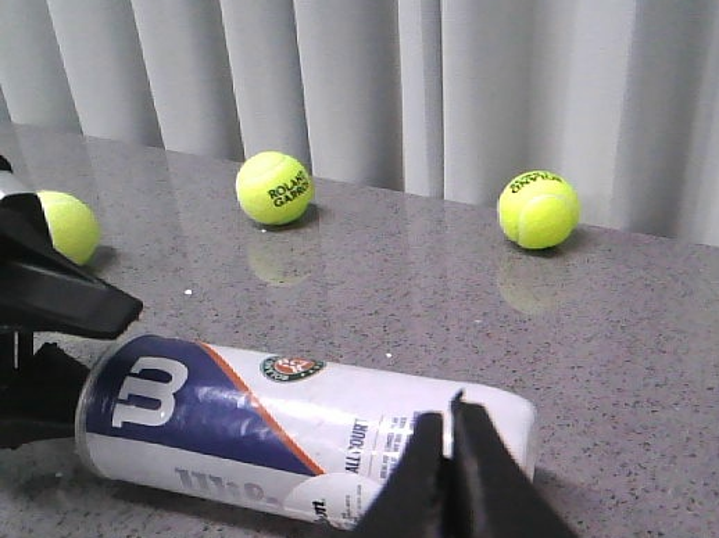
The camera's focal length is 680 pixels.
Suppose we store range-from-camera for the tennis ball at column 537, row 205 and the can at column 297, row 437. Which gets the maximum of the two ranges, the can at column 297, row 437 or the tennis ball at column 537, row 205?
the tennis ball
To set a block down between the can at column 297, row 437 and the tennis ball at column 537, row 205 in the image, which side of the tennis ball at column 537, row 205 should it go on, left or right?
left
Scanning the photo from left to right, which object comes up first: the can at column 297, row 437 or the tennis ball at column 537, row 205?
the can
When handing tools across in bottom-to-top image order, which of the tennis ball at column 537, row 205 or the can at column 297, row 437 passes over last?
the tennis ball
